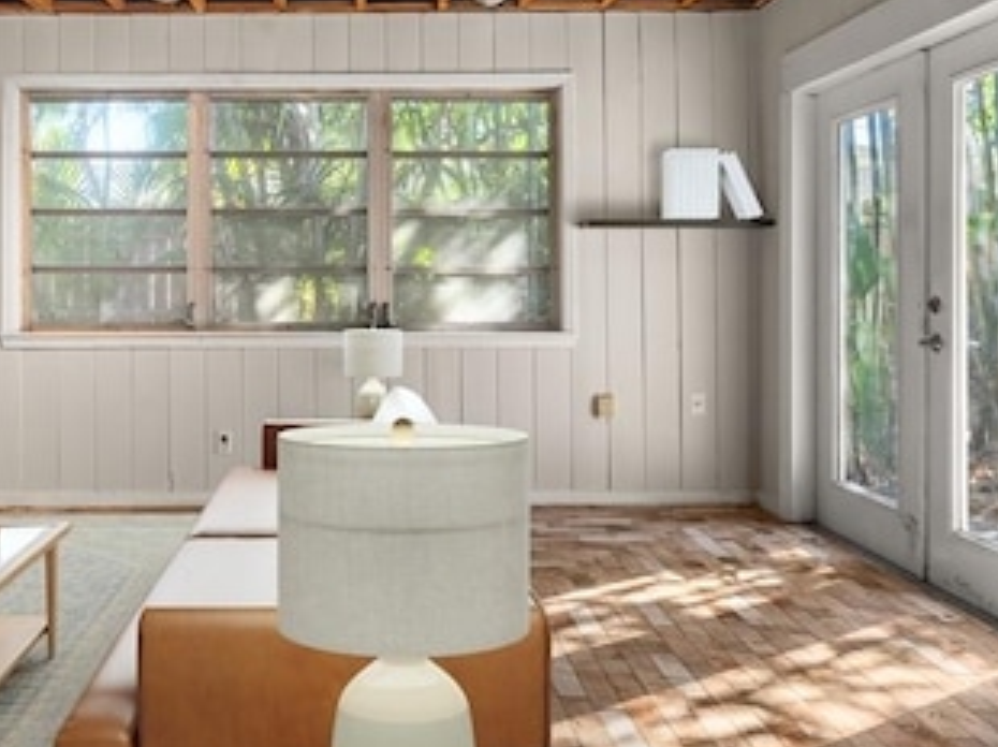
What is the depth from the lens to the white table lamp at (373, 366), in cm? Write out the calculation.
Edge pixels: (368, 327), (368, 417)
Real size across the line of sight: about 37.8 cm
Size in pixels = 417 - 327 = 90 px
Focal length: about 1050 px
Depth = focal length * real size / size in pixels = 1050 * 37.8 / 90 = 441.0 cm
